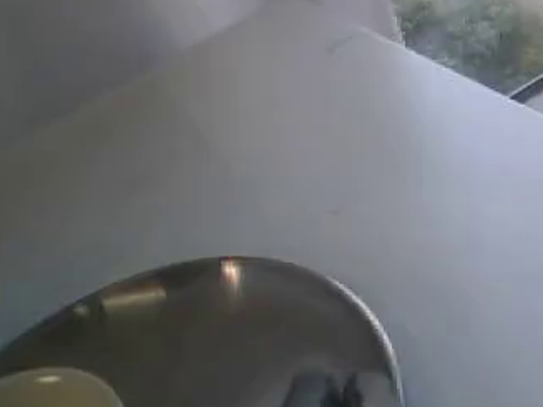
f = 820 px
How far away does the spot at (93, 364) sit from the point where this was shot? [metres] Leave out the unit.
=> 0.433
Answer this for the image: the spot at (490, 152) closer to the camera than the spot at (264, 356)? (Y/N)
=> N
Quick sanity check: the spot at (430, 223) more than 0.74 metres out from the camera? (Y/N)
=> N
Taking depth into account, what's the distance between the spot at (434, 188) and the spot at (430, 223)? [metres] Leave out the unit.
=> 0.033
depth of the spot at (434, 188)
[metres] Leave out the unit.
=> 0.461
